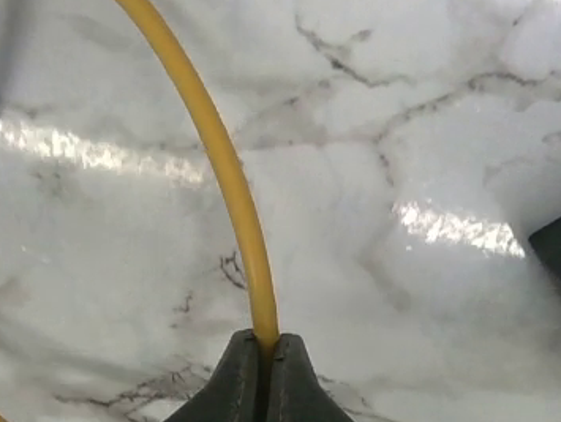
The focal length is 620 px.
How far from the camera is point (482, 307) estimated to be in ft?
0.631

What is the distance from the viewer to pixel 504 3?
16.5 cm

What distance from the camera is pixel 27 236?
0.192 metres

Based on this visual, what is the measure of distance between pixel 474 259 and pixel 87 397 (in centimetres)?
13.7

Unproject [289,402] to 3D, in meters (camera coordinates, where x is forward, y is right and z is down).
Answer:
(0.096, 0.001, 0.030)

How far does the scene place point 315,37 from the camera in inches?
6.68

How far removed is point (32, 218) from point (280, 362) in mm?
107

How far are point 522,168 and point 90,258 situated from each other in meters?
0.132

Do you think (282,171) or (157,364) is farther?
(157,364)

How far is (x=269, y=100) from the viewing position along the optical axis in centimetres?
17.6

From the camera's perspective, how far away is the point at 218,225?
0.617 feet

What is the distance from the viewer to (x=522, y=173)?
0.178 metres

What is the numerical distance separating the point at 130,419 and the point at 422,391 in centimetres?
10.2

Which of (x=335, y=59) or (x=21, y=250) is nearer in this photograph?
(x=335, y=59)

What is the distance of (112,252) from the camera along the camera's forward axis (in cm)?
19.2

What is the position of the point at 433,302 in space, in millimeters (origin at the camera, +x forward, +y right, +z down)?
(193, 48, 29)

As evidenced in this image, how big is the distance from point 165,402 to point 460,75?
0.141 metres

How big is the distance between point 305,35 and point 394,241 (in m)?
0.064

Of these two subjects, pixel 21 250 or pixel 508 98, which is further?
pixel 21 250

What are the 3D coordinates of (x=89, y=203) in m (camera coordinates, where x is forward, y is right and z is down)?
(0.188, -0.057, -0.002)

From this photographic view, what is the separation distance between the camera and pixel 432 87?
0.566ft
